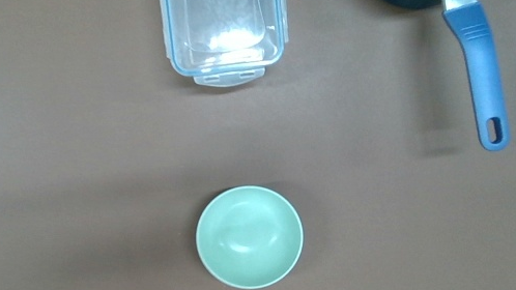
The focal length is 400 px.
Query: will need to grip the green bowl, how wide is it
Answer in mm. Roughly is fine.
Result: about 140 millimeters
